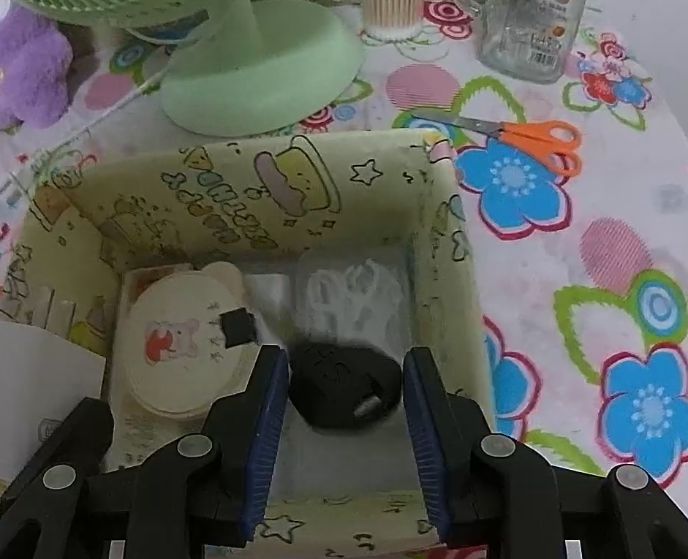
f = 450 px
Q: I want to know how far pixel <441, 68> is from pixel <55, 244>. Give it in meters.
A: About 0.302 m
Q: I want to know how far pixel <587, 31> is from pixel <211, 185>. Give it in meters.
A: About 0.388 m
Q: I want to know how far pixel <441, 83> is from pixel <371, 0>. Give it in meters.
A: About 0.095 m
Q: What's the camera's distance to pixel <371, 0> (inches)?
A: About 12.6 in
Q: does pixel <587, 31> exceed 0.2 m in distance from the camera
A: Yes
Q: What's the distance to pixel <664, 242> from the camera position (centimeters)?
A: About 24.5 cm
